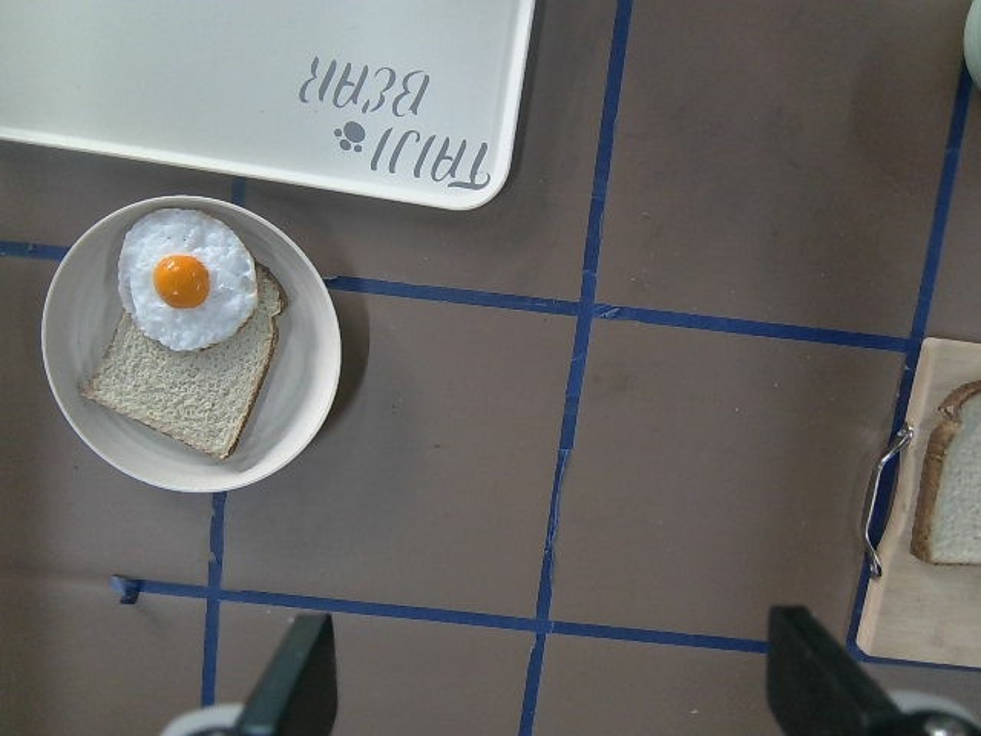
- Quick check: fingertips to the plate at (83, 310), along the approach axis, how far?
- 33.3cm in the pointing direction.
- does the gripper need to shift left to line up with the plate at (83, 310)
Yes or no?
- yes
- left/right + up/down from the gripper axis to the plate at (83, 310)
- You'd move 29.3cm to the left and 6.1cm up.
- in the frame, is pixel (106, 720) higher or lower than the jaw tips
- Pixel (106, 720) is lower in the frame.
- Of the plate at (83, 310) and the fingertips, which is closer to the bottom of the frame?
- The fingertips are nearer the bottom of the frame than the plate at (83, 310).
